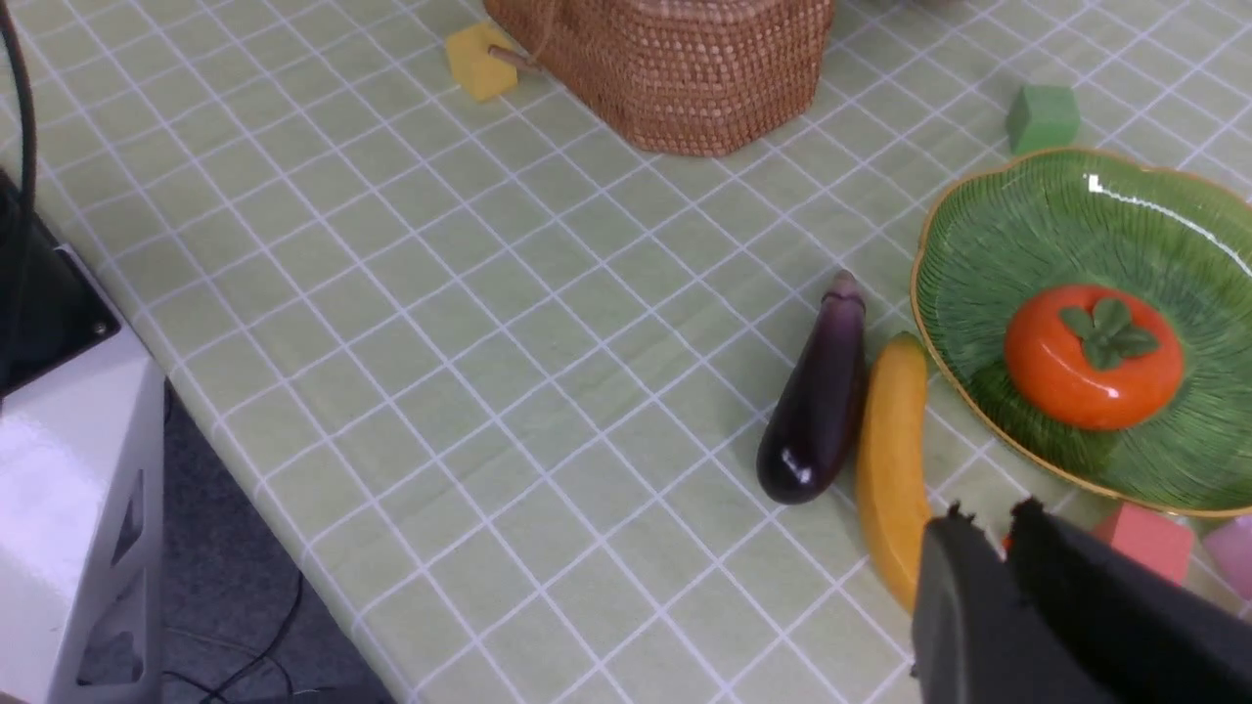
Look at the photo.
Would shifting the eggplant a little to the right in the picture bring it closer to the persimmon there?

yes

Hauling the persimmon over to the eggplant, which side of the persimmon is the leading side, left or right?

left

